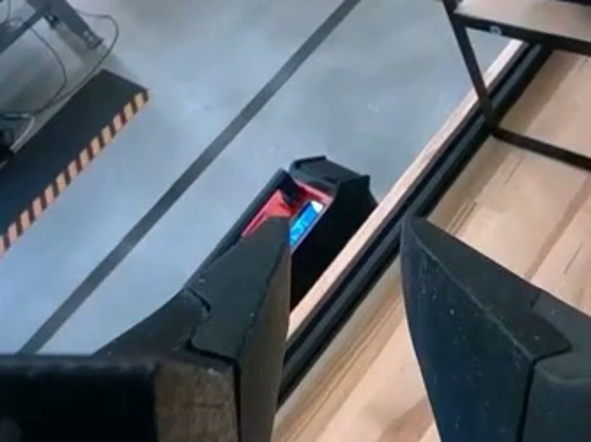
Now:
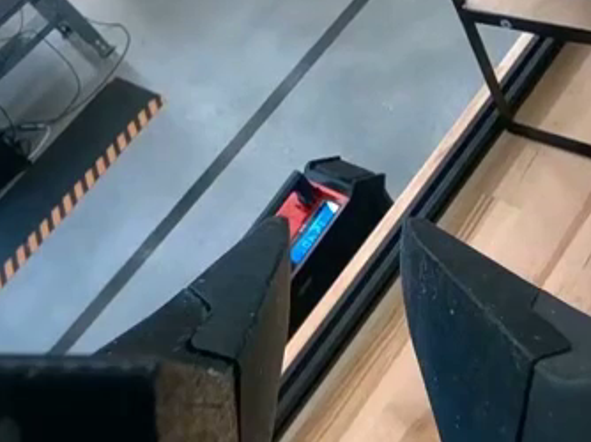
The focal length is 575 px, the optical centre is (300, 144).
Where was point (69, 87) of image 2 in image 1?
[55, 78]
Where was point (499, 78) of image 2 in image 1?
[487, 84]
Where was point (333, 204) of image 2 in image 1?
[317, 203]
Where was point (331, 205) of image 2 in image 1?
[316, 205]
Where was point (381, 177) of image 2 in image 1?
[365, 179]
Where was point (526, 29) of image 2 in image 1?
[516, 36]
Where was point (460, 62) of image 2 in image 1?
[448, 67]
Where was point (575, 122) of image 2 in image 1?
[560, 131]
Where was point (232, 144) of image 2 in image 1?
[218, 140]
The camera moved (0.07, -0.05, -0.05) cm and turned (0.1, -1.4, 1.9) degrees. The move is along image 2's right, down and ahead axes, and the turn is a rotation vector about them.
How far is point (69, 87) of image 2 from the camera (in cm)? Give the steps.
Same point in image 1: (55, 78)
Lens distortion: small
Corrected for the turn = (55, 78) rotated by (-0.1, 1.4, -1.9) degrees = (69, 88)
Parallax in y = 88 - 87 = 1 px, too small to triangulate
Depth by eye ~ 305.4 cm
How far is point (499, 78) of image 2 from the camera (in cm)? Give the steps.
Same point in image 1: (487, 84)
Lens distortion: small
Corrected for the turn = (487, 84) rotated by (-0.1, 1.4, -1.9) degrees = (501, 78)
Parallax in x = 501 - 499 = 2 px, too small to triangulate
Depth by eye ~ 51.2 cm
